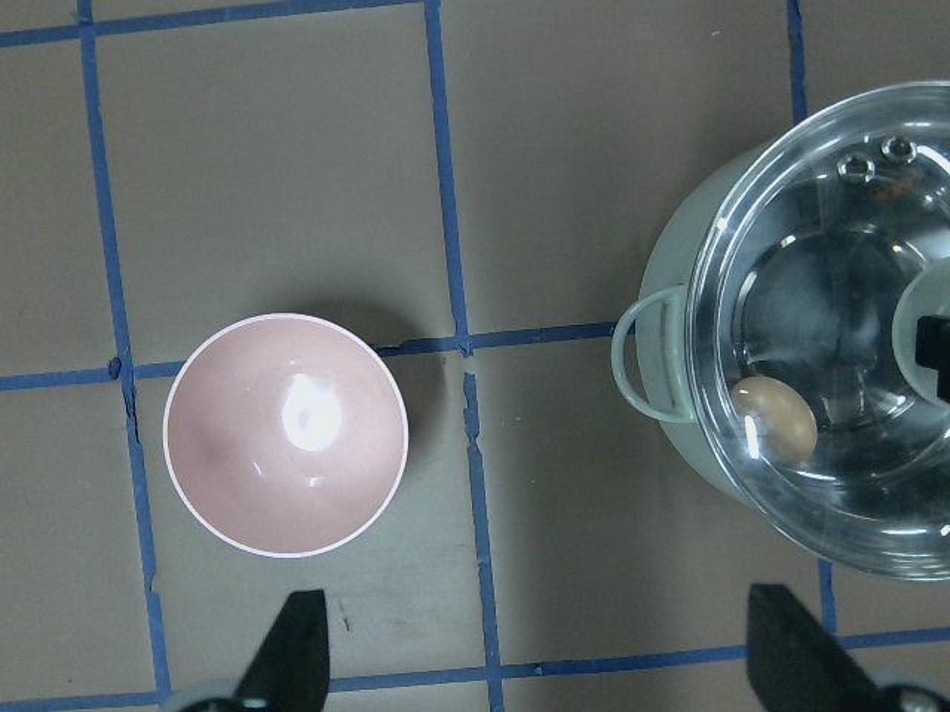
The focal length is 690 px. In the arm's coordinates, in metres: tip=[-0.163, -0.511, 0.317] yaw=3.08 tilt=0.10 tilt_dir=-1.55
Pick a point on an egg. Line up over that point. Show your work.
Egg: pixel (777, 416)
Going straight down, the gripper lands at: (505, 435)
Gap right in the picture ≈ 0.153 m
Gap up in the picture ≈ 0.018 m
Picture right, in the arm's axes = (cos(yaw), sin(yaw)) = (cos(3.08), sin(3.08)) = (-0.998, 0.062)
Picture up, in the arm's axes = (-sin(yaw), cos(yaw)) = (-0.062, -0.998)
Move = gap right × picture right + gap up × picture up = 0.153 × (-0.998, 0.062) + 0.018 × (-0.062, -0.998) = (-0.154, -0.008) m
Goal = tip + move = (-0.163, -0.511) + (-0.154, -0.008) = (-0.317, -0.519) m
Length of the move = √((-0.154)² + (-0.008)²) = 0.154 m
Lined up to begin with (within 0.02 m)? 0.154 ≥ 0.02, so no
